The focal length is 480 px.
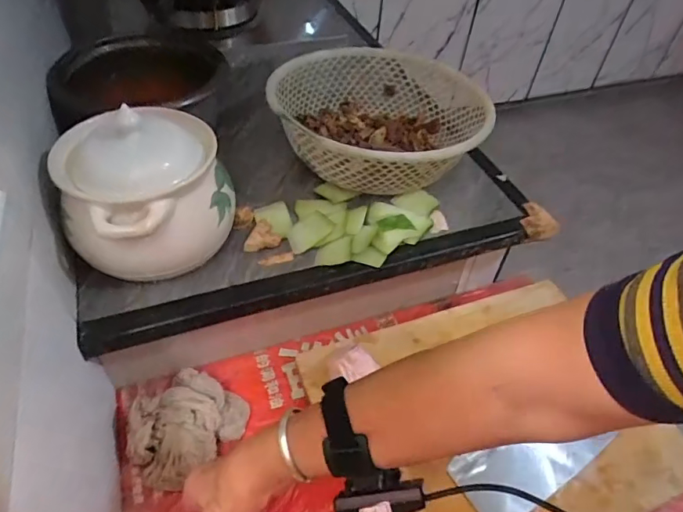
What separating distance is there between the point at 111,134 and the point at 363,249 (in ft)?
0.943

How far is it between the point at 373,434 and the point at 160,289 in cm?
28.9

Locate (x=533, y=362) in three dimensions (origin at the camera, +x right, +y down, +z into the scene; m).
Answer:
(0.117, 0.065, 0.295)

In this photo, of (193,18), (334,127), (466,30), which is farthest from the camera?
(466,30)

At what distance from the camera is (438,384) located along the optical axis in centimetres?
31.9

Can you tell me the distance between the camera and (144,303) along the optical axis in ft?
1.651

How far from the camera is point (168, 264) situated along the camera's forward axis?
496mm

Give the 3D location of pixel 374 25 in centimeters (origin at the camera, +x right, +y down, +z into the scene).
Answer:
(14.0, -97.1, 203.1)

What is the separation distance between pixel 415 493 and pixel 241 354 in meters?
0.333

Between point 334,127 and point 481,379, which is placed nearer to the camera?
point 481,379

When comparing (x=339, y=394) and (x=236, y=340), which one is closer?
(x=339, y=394)

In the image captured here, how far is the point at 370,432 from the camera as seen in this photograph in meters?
0.341

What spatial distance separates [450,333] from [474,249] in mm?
122

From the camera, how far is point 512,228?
0.617m

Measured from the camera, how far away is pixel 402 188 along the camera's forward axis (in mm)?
609

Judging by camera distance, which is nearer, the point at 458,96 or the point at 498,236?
the point at 498,236

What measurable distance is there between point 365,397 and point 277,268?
0.769ft

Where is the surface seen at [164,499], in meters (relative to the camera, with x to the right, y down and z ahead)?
(-0.181, 0.250, 0.495)

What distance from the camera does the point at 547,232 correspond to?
0.624 m

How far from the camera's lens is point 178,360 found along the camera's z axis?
596mm

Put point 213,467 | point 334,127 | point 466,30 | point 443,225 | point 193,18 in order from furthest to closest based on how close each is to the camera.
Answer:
point 466,30 → point 193,18 → point 334,127 → point 443,225 → point 213,467

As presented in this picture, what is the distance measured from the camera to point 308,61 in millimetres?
708

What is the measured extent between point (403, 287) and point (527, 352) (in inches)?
15.66
